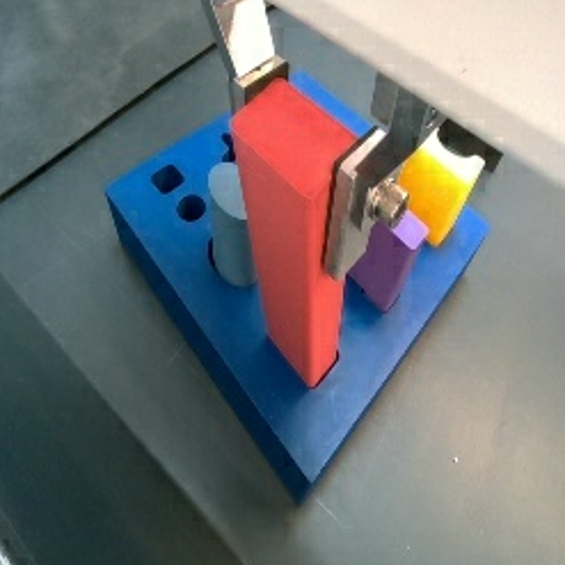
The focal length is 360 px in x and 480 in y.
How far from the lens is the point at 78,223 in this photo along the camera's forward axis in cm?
32.9

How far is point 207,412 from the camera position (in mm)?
259

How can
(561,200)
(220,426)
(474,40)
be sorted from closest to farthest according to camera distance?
(474,40) → (220,426) → (561,200)

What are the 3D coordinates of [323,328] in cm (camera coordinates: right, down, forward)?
(2.0, 1.7, 17.6)

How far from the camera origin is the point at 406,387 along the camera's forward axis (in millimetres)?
285

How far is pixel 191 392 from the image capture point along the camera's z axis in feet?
0.870

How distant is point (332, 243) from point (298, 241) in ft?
0.039

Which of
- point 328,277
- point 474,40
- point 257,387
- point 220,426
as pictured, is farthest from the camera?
point 220,426

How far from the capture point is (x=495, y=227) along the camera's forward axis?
381 mm

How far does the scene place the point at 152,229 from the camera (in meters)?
0.263

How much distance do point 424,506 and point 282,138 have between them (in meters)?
0.220

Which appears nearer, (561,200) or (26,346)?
(26,346)

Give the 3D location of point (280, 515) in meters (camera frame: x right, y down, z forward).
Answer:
(-0.001, 0.115, 0.233)

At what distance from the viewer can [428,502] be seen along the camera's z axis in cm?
24.7

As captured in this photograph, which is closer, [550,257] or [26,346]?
[26,346]

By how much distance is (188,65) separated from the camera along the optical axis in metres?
0.468

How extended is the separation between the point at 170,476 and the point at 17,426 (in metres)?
0.110

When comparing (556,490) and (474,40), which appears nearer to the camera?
(474,40)

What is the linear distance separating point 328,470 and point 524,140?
8.56 inches

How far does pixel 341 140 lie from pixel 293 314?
0.071 meters

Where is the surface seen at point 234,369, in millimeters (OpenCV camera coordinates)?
(-30, 40, 220)

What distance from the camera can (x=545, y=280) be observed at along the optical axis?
0.353 metres

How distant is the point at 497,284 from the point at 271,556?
0.277 metres
